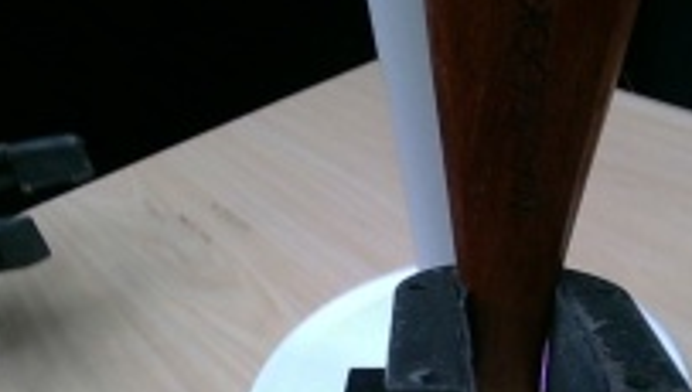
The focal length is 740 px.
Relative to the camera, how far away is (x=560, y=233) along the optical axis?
0.08 meters

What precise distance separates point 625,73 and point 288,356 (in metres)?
1.35

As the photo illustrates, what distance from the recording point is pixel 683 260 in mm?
403

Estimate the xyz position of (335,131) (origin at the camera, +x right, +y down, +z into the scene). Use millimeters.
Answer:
(-6, -52, 619)

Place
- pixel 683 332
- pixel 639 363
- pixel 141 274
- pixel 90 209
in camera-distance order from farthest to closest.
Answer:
pixel 90 209, pixel 141 274, pixel 683 332, pixel 639 363

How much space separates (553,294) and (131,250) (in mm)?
467

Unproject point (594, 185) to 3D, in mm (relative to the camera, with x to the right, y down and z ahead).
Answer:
(167, -7, 483)

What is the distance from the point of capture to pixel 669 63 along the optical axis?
144.0 centimetres

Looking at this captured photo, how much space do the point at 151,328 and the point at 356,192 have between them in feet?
0.55

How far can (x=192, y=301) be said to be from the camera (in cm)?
46.0

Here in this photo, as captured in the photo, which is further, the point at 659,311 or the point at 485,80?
the point at 659,311

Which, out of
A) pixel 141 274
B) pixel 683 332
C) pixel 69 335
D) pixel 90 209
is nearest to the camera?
pixel 683 332

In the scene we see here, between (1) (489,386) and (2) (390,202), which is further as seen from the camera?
(2) (390,202)

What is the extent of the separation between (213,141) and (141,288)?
0.19m

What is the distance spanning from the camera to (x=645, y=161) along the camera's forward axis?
1.624 ft

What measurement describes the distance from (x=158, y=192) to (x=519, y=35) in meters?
0.54

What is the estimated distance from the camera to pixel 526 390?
91 millimetres

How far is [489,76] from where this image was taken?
0.238ft

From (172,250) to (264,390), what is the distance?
17.5cm

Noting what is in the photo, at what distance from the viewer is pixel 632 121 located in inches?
21.48

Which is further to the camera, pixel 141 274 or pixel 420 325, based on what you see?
pixel 141 274

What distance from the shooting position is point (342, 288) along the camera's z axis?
17.40 inches

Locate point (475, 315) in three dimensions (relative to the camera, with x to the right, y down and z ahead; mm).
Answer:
(16, 15, 89)
